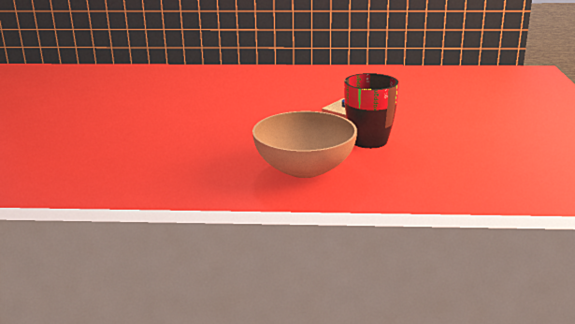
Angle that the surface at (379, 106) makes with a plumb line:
4°
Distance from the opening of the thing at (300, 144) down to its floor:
51 mm
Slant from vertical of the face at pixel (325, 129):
25°
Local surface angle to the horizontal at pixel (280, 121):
81°
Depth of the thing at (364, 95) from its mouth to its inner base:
88 mm
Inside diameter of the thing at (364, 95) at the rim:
69 mm
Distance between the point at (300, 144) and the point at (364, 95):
112 mm
